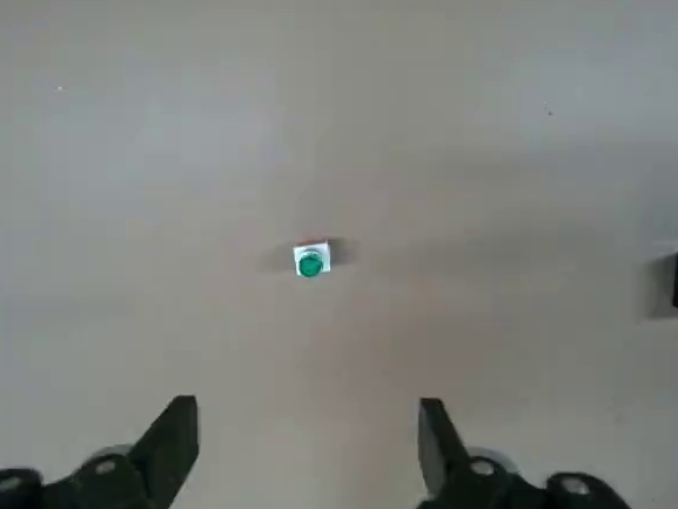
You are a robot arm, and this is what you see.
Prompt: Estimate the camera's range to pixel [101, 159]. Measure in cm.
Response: The depth is 50.9 centimetres.

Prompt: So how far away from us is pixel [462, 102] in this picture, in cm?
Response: The camera is 49.6 centimetres from pixel [462, 102].

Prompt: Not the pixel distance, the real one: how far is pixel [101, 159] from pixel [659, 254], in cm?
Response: That's roughly 65.1 centimetres.

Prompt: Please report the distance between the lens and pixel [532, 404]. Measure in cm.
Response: Depth: 57.1 centimetres.

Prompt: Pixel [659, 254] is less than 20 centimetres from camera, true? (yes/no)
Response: no

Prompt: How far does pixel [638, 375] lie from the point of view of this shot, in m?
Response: Around 0.563 metres.

